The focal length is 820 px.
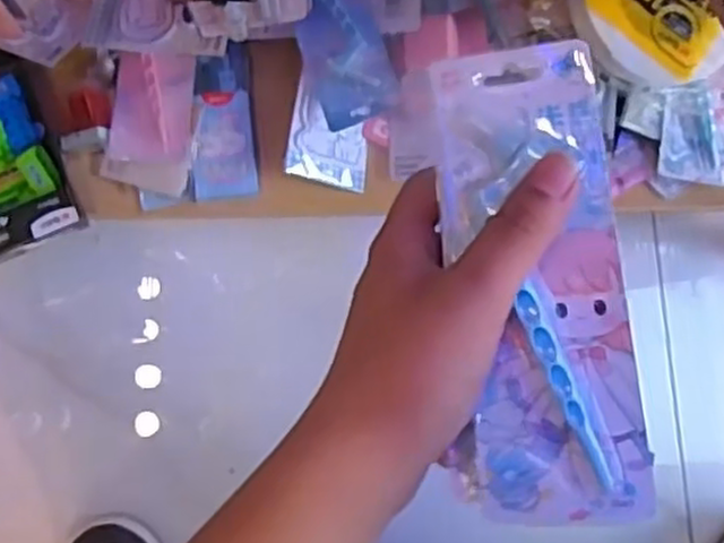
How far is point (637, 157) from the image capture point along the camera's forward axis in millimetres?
703

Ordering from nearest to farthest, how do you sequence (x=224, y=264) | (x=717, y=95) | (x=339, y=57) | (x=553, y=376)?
(x=553, y=376)
(x=339, y=57)
(x=717, y=95)
(x=224, y=264)

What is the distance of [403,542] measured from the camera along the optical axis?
722mm

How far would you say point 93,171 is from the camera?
0.661 meters

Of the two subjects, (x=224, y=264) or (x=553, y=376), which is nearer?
(x=553, y=376)

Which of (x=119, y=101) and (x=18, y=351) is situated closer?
(x=119, y=101)

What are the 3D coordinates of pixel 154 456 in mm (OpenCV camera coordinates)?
(-190, 164, 772)

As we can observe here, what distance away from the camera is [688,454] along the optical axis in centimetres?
82.2

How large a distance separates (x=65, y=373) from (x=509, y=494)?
54.2cm

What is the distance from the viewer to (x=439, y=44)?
2.142 feet

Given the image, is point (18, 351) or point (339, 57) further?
point (18, 351)

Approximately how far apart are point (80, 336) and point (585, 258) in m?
0.569

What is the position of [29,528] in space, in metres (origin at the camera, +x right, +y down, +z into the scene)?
(-0.288, 0.218, 0.738)

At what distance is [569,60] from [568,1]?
0.344 metres

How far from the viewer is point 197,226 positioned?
31.77 inches

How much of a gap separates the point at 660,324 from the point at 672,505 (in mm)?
163

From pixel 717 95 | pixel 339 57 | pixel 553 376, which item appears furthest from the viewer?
pixel 717 95

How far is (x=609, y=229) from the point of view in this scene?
0.325 m

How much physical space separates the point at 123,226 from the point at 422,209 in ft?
1.632

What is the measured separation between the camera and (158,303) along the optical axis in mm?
791

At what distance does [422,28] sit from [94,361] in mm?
426

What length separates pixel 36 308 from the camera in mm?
763

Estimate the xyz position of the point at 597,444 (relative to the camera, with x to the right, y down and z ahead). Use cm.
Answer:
(8.8, 6.2, 32.6)
